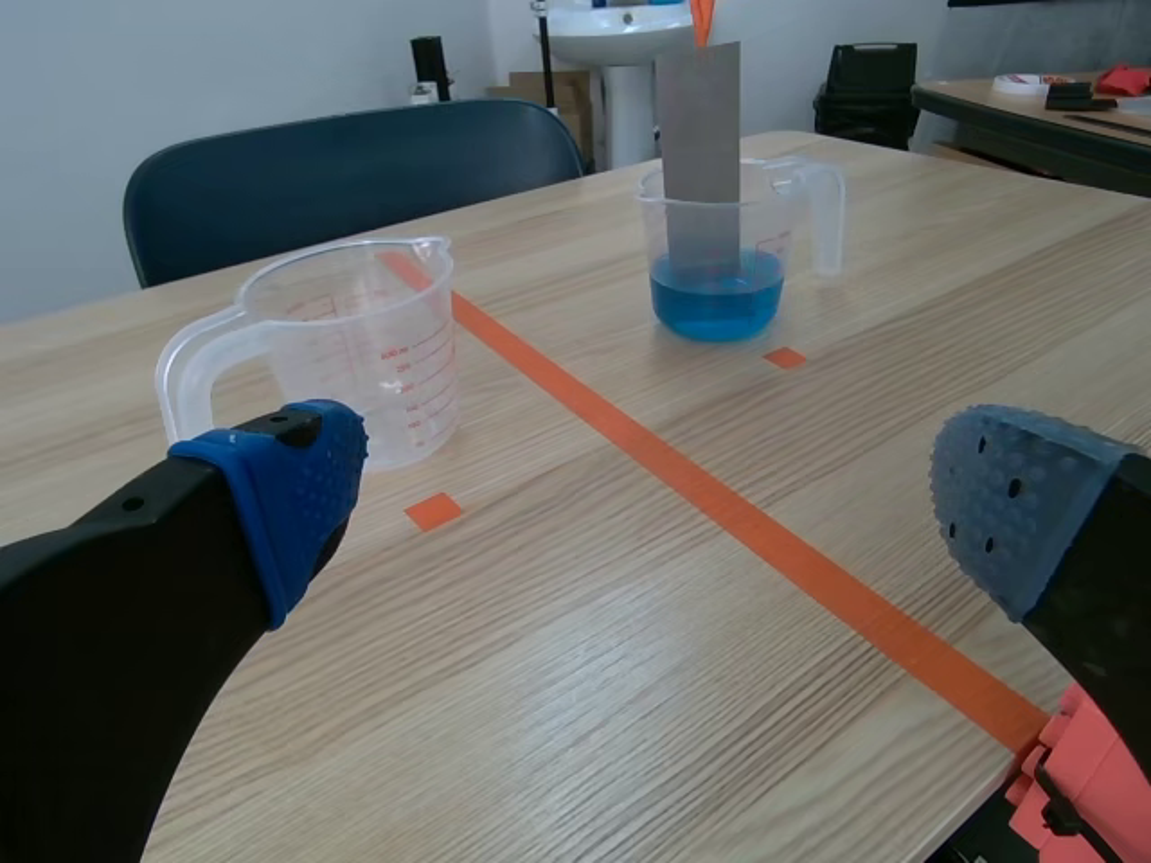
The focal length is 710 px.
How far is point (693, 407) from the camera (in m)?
0.366
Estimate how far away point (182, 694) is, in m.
0.077
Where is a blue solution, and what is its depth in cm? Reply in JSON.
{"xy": [705, 306], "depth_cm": 40.0}
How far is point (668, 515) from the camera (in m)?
0.300
